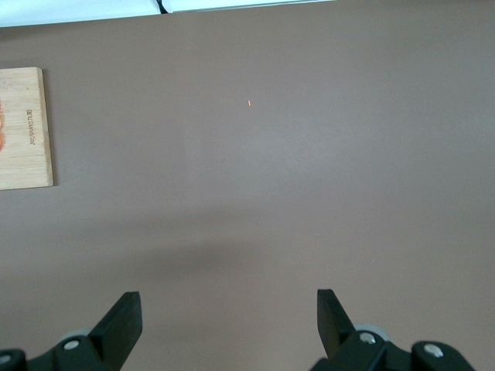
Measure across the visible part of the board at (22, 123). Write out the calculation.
Actual size ≈ 23.9 cm
Endpoints: (19, 68), (26, 188)
Size in the image = √((26 − 19)² + (188 − 68)²) = 120 px
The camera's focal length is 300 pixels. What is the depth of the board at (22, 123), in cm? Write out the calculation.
Depth = focal length × actual size ÷ size in the image = 300 × 23.9 ÷ 120 = 59.8 cm
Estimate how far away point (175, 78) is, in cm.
60.4
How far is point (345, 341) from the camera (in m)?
0.110
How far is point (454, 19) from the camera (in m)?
0.598
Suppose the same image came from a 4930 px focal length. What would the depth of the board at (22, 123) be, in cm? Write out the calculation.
Depth = focal length × actual size ÷ size in the image = 4930 × 23.9 ÷ 120 = 981.9 cm
